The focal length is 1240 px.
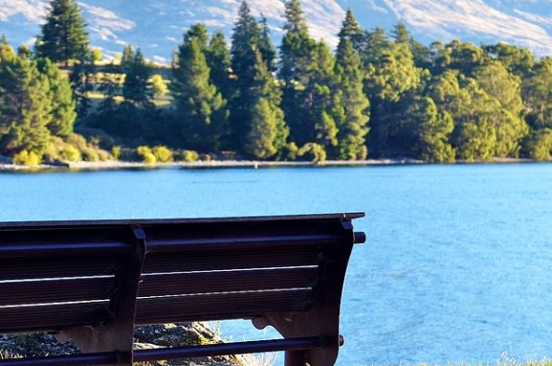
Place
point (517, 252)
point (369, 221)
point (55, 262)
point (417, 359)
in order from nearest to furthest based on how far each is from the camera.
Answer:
point (55, 262)
point (417, 359)
point (517, 252)
point (369, 221)

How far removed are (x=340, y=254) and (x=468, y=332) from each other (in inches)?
804

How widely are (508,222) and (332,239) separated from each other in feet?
180

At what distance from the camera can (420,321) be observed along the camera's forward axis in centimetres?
2981

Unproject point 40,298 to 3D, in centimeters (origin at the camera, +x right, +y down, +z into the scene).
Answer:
(-148, 73, 772)

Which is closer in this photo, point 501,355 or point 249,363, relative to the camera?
point 249,363

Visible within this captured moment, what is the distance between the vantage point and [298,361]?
900 centimetres

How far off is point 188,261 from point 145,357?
0.72 metres

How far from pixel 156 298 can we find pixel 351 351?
16546mm

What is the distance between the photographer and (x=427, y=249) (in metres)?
48.5

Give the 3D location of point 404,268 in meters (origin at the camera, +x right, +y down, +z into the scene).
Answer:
(4.28, 2.87, 41.70)

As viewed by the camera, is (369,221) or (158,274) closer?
(158,274)

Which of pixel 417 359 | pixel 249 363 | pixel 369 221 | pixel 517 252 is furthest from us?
pixel 369 221

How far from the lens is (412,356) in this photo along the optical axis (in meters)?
24.3

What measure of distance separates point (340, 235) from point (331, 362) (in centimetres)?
98

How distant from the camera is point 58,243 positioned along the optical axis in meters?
7.48

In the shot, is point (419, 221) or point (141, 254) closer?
point (141, 254)

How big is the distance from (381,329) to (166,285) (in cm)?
2061

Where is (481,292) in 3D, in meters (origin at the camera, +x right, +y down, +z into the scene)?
(5.93, 3.17, 36.16)

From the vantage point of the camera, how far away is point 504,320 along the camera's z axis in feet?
101

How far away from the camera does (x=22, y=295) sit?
7624 mm

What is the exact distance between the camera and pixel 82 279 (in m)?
7.78

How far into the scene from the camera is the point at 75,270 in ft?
25.3
